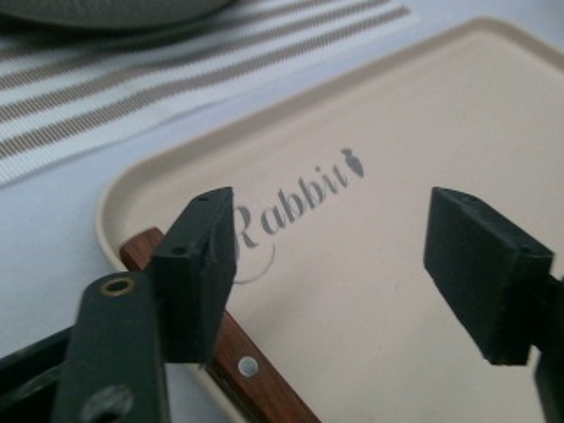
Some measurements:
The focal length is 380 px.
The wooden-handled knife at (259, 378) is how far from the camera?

Roughly 118 millimeters.

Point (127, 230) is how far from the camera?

Roughly 152 millimeters.

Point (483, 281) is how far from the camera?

Roughly 76 millimeters.

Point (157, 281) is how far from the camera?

Roughly 71 millimeters.

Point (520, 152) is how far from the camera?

Roughly 239 millimeters.

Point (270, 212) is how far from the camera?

Roughly 171 millimeters.

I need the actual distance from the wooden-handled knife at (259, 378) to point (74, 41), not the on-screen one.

Roughly 215 millimeters.

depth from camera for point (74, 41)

Roughly 223 millimeters.

